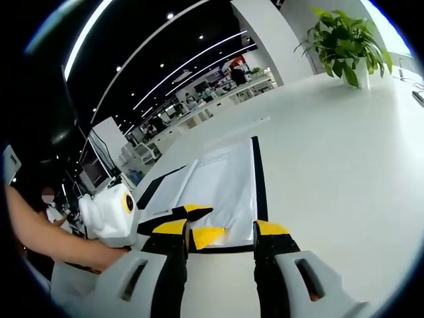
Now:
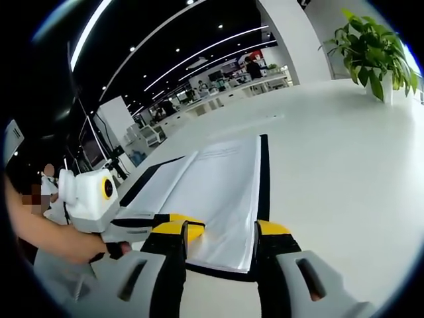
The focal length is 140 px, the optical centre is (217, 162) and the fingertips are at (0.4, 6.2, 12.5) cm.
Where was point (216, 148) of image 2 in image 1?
[214, 154]
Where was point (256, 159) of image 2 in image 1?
[250, 161]
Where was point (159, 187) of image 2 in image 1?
[167, 196]
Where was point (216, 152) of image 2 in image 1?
[215, 158]
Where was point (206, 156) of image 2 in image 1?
[206, 162]
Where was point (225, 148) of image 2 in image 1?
[222, 153]
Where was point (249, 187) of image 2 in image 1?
[247, 187]
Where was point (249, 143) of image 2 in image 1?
[242, 146]
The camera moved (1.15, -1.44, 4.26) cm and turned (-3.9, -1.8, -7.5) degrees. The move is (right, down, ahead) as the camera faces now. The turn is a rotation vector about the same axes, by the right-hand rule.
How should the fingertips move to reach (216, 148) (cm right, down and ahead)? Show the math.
Same point in image 1: (214, 154)
Lens distortion: small
Corrected for the turn = (214, 154) rotated by (3.9, 1.8, 7.5) degrees = (220, 144)
Parallax in x = 220 - 216 = 4 px, too small to triangulate
Estimated depth ≈ 36.7 cm
Right of the camera ≈ -0.2 cm
Down from the camera ≈ -3.5 cm
From the fingertips = (right, down, depth) - fingertips = (-0.2, -3.5, 36.7) - (0.4, 6.2, 12.5) = (-0.6, -9.7, 24.2) cm
Between the fingers? no
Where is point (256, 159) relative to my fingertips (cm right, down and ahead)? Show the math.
Same point in image 1: (250, 161)
Lens distortion: small
Corrected for the turn = (250, 161) rotated by (3.9, 1.8, 7.5) degrees = (255, 156)
Parallax in y = 156 - 159 = -3 px, too small to triangulate
Estimated depth ≈ 26.0 cm
Right of the camera ≈ 7.3 cm
Down from the camera ≈ -0.4 cm
From the fingertips = (right, down, depth) - fingertips = (7.3, -0.4, 26.0) - (0.4, 6.2, 12.5) = (6.9, -6.6, 13.5) cm
Between the fingers? no
